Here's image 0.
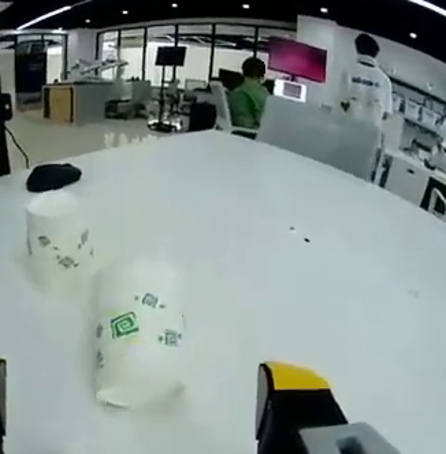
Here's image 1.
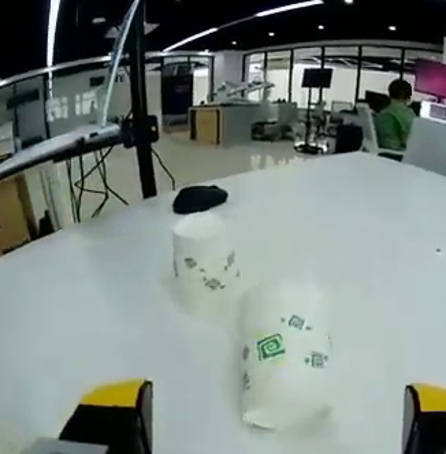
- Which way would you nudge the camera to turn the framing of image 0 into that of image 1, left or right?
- left
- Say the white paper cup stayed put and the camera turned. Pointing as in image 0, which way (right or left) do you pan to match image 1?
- left
